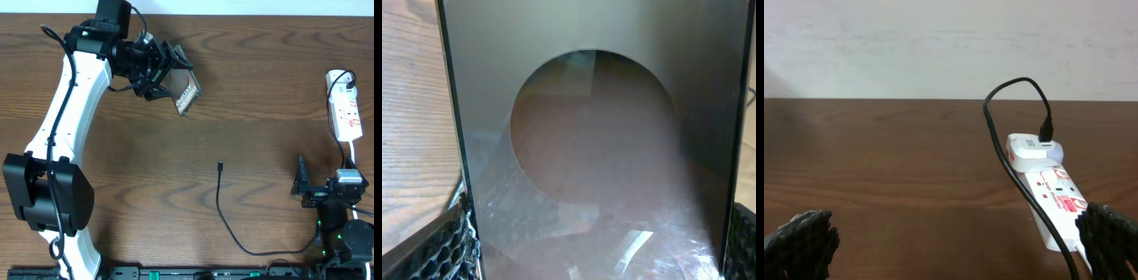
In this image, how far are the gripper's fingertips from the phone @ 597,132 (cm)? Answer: 3.0 cm
